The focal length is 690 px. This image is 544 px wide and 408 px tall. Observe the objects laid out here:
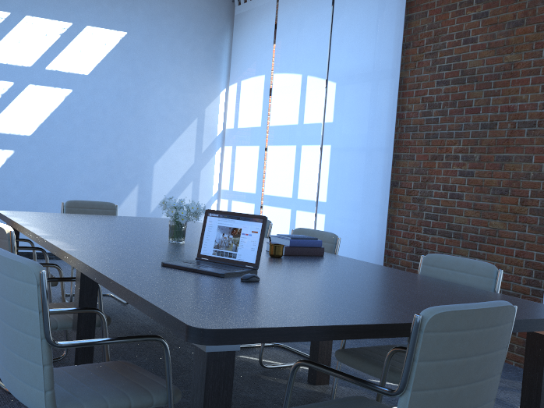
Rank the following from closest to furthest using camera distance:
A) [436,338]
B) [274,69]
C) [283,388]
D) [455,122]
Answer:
[436,338] → [283,388] → [455,122] → [274,69]

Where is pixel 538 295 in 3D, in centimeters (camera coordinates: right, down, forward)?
(197, 67, 521)

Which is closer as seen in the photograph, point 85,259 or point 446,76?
point 85,259

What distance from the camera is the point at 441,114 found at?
20.3 ft

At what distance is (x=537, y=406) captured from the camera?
2.94 metres

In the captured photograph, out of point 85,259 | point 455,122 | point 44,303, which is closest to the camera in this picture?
point 44,303

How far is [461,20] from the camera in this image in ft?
19.8

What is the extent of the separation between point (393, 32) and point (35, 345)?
17.1ft

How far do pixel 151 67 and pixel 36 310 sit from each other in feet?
24.3

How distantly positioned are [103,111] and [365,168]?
12.9ft

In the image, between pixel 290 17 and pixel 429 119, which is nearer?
pixel 429 119

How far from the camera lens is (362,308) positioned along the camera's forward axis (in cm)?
264

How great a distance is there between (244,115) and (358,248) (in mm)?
3148

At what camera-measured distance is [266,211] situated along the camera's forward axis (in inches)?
343

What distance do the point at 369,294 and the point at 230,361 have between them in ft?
3.22

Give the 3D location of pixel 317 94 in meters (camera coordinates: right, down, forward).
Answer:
(0.51, -1.24, 7.82)

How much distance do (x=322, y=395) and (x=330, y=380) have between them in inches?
14.0

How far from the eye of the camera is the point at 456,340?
7.24 ft

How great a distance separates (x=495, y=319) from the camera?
232 cm

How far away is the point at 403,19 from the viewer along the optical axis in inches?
260

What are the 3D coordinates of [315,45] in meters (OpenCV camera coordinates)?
(0.49, -1.81, 7.91)

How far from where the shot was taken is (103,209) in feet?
21.9
